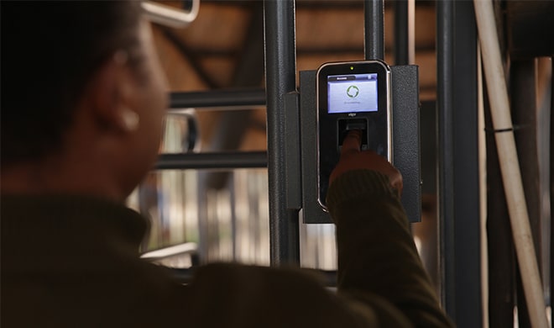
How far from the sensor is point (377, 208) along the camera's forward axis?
811 millimetres

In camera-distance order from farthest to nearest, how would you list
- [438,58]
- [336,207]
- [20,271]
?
[438,58], [336,207], [20,271]

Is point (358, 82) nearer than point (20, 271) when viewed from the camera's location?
No

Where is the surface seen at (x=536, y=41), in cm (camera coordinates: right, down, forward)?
(42, -20, 124)

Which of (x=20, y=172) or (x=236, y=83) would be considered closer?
(x=20, y=172)

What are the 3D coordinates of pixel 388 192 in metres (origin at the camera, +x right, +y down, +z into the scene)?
(0.12, 0.03, 0.83)

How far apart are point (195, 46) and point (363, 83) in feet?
16.1

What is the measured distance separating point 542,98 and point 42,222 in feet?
13.1

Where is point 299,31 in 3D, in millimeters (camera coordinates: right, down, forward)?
(164, -973, 5695)

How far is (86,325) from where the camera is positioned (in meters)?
0.56

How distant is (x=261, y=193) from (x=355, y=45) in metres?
1.30

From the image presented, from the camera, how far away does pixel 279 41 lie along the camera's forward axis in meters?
1.07

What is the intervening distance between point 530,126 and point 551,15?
185 mm

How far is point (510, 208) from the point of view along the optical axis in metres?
1.21

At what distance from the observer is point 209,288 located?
0.61 meters

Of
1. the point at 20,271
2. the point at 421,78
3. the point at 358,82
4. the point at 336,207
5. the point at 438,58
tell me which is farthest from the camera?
the point at 421,78

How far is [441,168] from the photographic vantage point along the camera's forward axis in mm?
1265

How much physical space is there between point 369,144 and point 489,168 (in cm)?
36

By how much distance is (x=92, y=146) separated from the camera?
0.59 meters

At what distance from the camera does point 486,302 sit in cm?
133

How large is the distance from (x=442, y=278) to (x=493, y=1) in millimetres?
459

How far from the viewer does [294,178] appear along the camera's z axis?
1.09 meters

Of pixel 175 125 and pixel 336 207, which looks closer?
pixel 336 207
